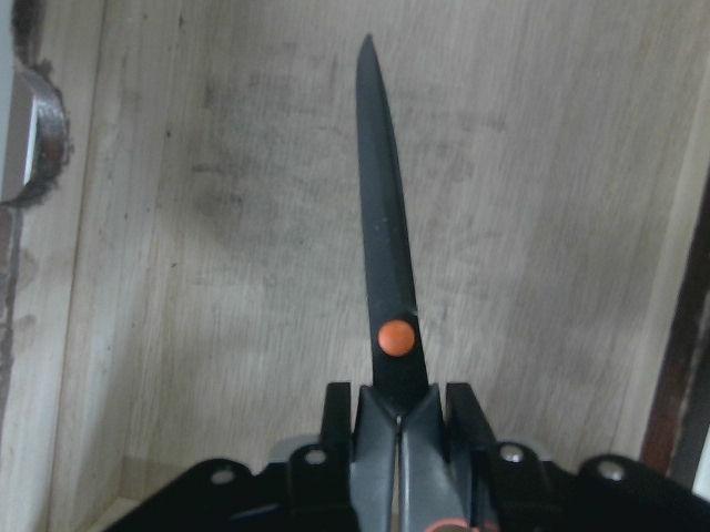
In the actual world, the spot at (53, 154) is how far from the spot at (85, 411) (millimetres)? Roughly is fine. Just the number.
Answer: 92
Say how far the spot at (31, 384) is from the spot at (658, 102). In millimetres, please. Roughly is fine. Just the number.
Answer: 244
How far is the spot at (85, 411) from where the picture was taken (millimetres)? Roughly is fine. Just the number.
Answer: 187
